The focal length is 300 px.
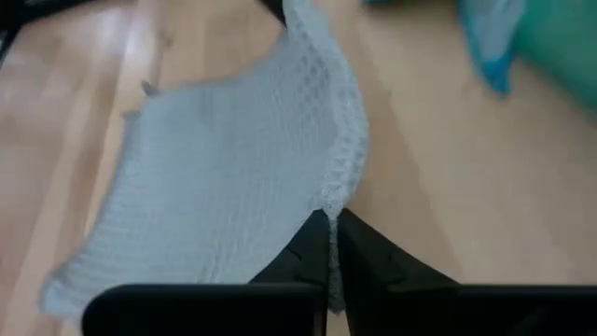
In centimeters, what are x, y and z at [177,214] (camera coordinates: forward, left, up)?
(20.2, 8.2, -3.0)

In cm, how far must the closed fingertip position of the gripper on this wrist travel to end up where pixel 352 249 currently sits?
3.2

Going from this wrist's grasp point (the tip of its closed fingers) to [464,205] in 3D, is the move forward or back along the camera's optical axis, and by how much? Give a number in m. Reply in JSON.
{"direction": "forward", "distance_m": 0.054}

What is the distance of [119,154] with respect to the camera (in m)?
0.246

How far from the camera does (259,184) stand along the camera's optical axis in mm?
196

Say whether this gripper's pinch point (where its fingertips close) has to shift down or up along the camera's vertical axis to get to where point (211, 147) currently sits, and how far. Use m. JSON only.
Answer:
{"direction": "up", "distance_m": 0.034}

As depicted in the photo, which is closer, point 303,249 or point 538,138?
point 303,249

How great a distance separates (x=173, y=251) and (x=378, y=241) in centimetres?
15.4

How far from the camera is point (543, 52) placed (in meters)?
0.183

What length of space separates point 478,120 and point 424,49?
73mm

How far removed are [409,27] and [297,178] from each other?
0.157 meters

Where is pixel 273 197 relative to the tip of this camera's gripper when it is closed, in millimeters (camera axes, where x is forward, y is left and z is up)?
(79, 27, 1)

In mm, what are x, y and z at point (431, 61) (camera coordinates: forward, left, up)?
(216, -95, 78)

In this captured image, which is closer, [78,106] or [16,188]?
[16,188]

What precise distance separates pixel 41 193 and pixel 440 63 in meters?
0.330

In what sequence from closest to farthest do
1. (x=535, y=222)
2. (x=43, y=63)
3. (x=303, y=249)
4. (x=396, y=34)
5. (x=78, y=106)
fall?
1. (x=303, y=249)
2. (x=535, y=222)
3. (x=396, y=34)
4. (x=78, y=106)
5. (x=43, y=63)

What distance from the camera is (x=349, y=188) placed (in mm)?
114

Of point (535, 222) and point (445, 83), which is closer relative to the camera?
point (535, 222)

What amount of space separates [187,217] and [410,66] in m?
0.189

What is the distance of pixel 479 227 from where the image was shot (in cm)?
15.6

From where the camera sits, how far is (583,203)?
15.0 centimetres

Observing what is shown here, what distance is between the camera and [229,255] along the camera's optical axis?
0.179 m

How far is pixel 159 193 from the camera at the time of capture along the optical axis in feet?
0.703

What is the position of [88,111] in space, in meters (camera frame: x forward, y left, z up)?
(0.286, 0.203, 0.055)

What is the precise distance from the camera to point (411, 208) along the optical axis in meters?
0.169

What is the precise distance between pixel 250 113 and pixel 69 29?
0.331 metres

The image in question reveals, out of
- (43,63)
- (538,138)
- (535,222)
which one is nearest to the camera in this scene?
(535,222)
